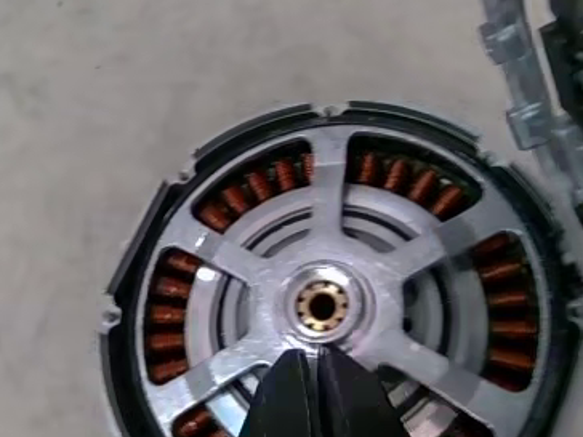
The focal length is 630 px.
closest to lens, point x=4, y=282 or the rotor at x=335, y=301 = rotor at x=335, y=301
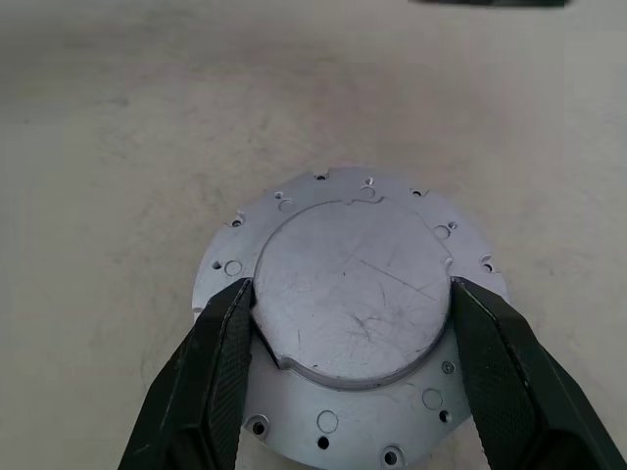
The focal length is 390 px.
closest to lens, the lid at x=354, y=293 or point x=173, y=284 = lid at x=354, y=293
